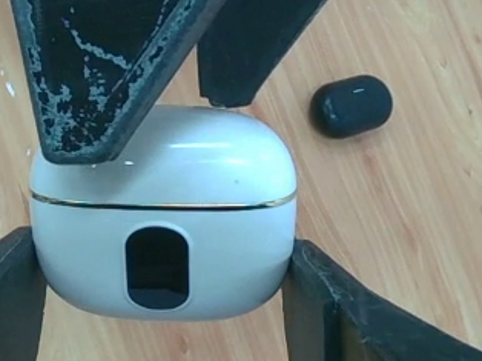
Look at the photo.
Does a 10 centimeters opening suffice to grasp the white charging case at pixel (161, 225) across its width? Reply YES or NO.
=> YES
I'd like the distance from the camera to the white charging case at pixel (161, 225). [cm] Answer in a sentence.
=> In camera coordinates, the white charging case at pixel (161, 225) has a depth of 12.3 centimeters.
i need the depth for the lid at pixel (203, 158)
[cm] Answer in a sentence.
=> The depth at the lid at pixel (203, 158) is 12.2 centimeters.
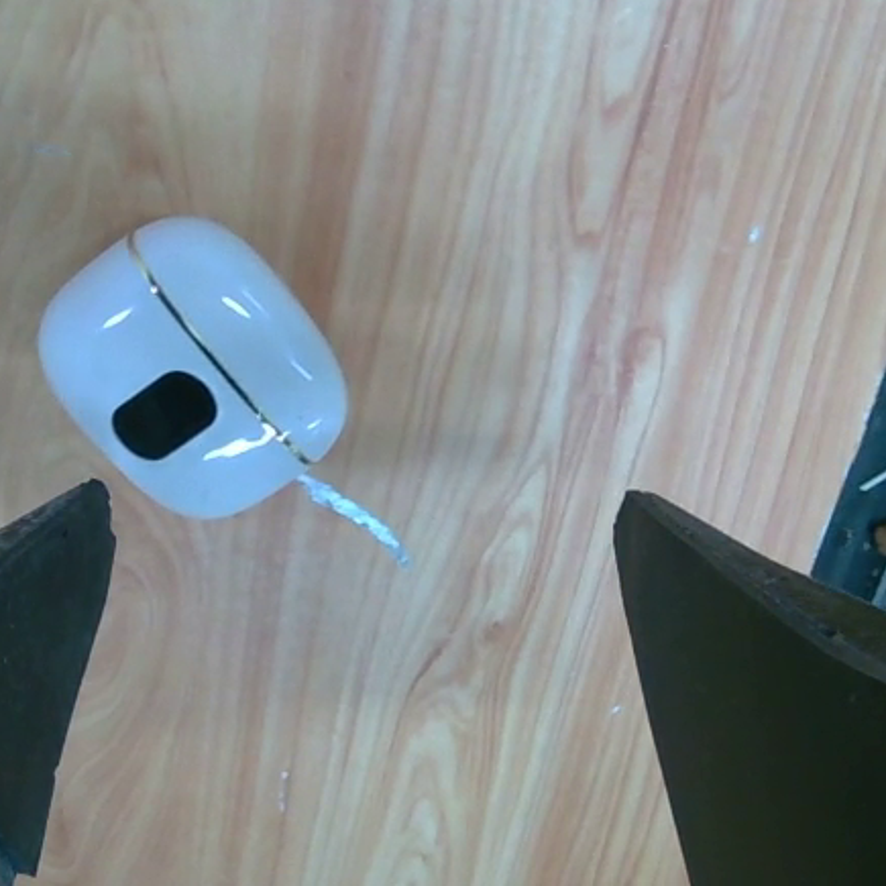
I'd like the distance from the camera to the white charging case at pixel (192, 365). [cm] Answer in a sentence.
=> In camera coordinates, the white charging case at pixel (192, 365) has a depth of 15.0 centimeters.
